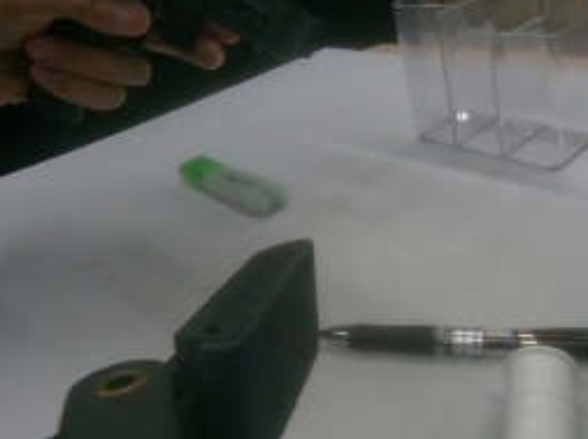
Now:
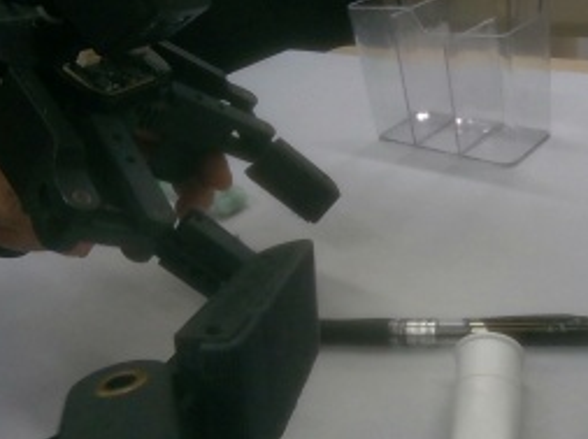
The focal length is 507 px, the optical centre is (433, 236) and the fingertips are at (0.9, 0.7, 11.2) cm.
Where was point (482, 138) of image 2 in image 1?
[525, 140]
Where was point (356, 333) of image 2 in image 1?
[398, 340]
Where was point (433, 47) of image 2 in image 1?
[479, 46]
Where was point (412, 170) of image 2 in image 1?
[452, 172]
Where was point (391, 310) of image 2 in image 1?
[434, 317]
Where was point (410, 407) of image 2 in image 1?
[456, 421]
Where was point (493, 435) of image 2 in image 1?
out of view
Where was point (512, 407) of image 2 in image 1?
[568, 427]
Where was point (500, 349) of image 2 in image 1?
[555, 364]
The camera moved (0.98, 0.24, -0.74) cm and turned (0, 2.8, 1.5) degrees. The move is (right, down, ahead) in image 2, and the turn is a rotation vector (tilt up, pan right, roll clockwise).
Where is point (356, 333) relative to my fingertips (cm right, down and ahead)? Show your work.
Same point in image 1: (398, 340)
Lens distortion: small
With the camera's turn undone = (398, 340) rotated by (0, -2.8, -1.5) degrees = (376, 342)
Parallax in x = 376 − 356 = 20 px
Pixels from centre = 376 − 433 = -57 px
Depth = (focal length × move right − pixels from centre × move ahead) ÷ parallax = (507 × 0.98 − (-57) × (-0.74)) ÷ 20 = (496.86 − 42.18) ÷ 20 = 454.68 ÷ 20 = 22.7 cm
Right of the camera = (x − centre x) × depth ÷ focal length = (356 − 433) × 22.7 ÷ 507 = -3.4 cm
Down from the camera = (y − centre y) × depth ÷ focal length = (333 − 236) × 22.7 ÷ 507 = 4.3 cm
Offset = (right, down, depth) − fingertips = (-3.4, 4.3, 22.7) − (0.9, 0.7, 11.2) = (-4.3, 3.6, 11.5) cm
If I closed now, would that point be between the fingertips? no
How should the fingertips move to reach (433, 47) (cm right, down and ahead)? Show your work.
Same point in image 1: (479, 46)
Lens distortion: small
With the camera's turn undone = (479, 46) rotated by (0, -2.8, -1.5) degrees = (449, 46)
Parallax in x = 449 − 433 = 16 px
Pixels from centre = 449 − 433 = 16 px
Depth = (focal length × move right − pixels from centre × move ahead) ÷ parallax = (507 × 0.98 − 16 × (-0.74)) ÷ 16 = (496.86 − (-11.84)) ÷ 16 = 508.7 ÷ 16 = 31.8 cm
Right of the camera = (x − centre x) × depth ÷ focal length = (433 − 433) × 31.8 ÷ 507 = 0.0 cm
Down from the camera = (y − centre y) × depth ÷ focal length = (47 − 236) × 31.8 ÷ 507 = -11.9 cm
Offset = (right, down, depth) − fingertips = (0.0, -11.9, 31.8) − (0.9, 0.7, 11.2) = (-0.9, -12.6, 20.6) cm
If I closed now, would that point be between the fingertips? no
